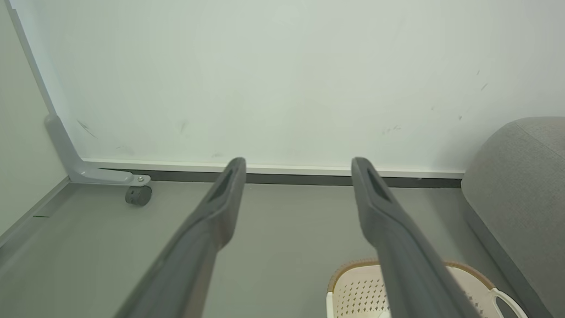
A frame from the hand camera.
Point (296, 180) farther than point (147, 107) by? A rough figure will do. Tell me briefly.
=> Close to 14 centimeters.
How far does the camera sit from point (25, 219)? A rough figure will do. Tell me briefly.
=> Roughly 60 centimeters.
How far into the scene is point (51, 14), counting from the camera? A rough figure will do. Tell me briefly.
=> 59 centimeters.
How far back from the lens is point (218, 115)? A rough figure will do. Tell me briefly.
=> Its depth is about 72 centimeters.
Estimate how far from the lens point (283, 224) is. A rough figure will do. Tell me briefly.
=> I'd say 72 centimeters.
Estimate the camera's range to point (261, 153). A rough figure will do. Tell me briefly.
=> Looks like 79 centimeters.
